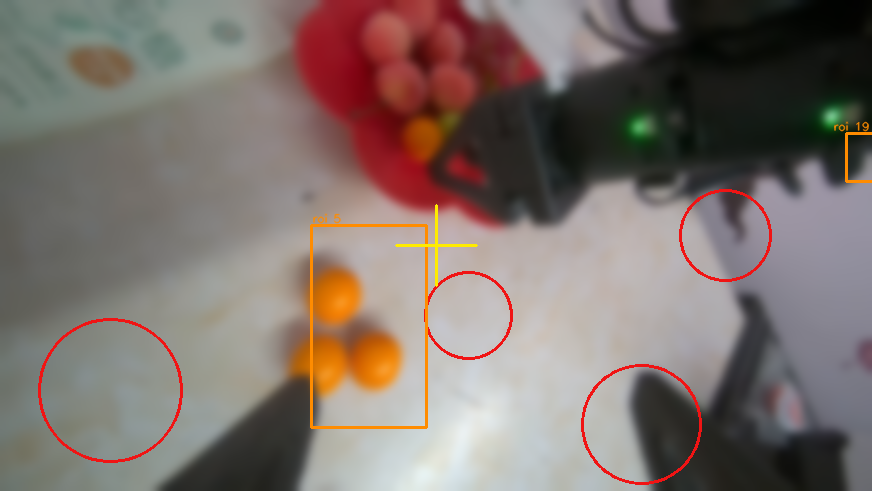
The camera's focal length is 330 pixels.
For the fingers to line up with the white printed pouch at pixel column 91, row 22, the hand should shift 219 mm to the left.
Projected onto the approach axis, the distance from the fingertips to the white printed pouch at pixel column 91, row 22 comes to 159 mm.
